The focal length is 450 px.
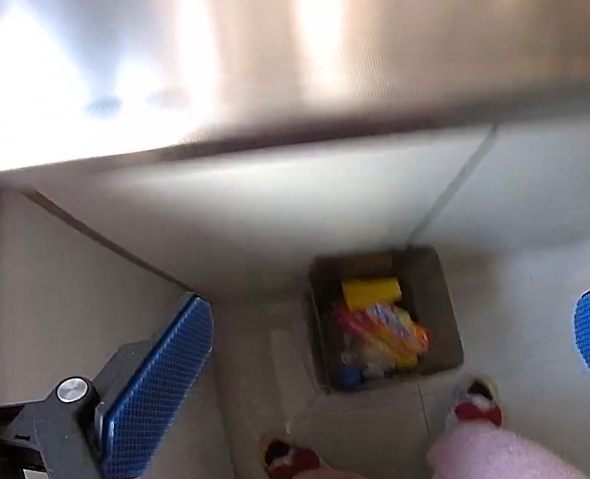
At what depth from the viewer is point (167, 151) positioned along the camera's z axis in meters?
0.214

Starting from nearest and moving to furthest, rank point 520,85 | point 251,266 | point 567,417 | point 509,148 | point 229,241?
point 520,85 → point 509,148 → point 229,241 → point 251,266 → point 567,417

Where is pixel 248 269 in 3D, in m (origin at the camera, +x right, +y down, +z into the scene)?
(-0.073, 0.047, 0.695)

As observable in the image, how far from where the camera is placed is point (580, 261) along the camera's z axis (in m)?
0.957

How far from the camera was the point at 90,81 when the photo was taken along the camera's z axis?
8.44 inches

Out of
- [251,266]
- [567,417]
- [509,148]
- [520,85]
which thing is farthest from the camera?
[567,417]

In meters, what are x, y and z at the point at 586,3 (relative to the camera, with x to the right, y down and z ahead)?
(0.187, -0.153, 0.216)

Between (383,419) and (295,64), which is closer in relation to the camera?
(295,64)

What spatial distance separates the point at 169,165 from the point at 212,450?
0.692 m

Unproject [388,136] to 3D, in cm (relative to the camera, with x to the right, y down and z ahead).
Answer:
(4.8, -5.3, 22.4)

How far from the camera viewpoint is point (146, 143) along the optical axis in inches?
8.15

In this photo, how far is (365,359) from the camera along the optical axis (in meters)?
0.726

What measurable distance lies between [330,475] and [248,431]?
0.209 m

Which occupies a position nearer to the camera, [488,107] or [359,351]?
[488,107]

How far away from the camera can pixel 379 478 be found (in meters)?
0.874

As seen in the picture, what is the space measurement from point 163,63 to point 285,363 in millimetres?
811

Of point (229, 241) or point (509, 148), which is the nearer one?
point (509, 148)

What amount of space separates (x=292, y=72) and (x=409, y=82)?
0.193 feet

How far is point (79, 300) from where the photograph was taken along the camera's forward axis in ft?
1.296

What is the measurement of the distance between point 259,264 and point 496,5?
514 millimetres

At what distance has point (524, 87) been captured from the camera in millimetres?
201

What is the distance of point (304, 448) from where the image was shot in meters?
0.879

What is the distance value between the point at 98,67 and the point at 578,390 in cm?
113.3
